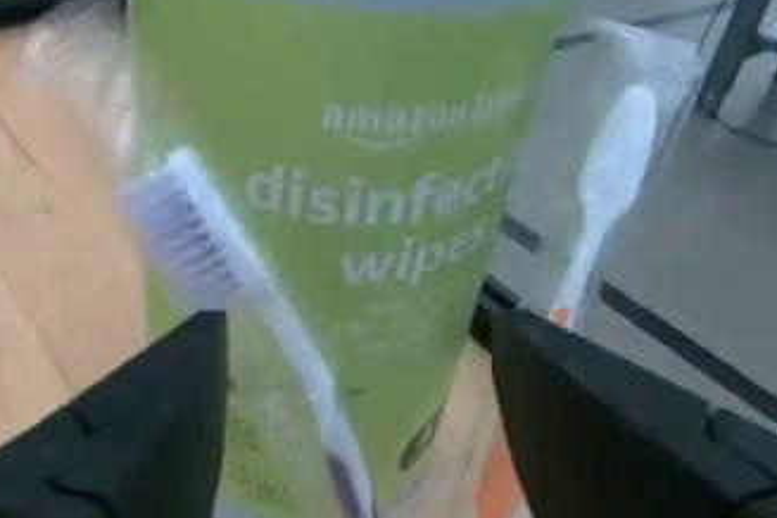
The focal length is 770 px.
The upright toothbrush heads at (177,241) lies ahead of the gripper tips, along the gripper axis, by 0.031 m.
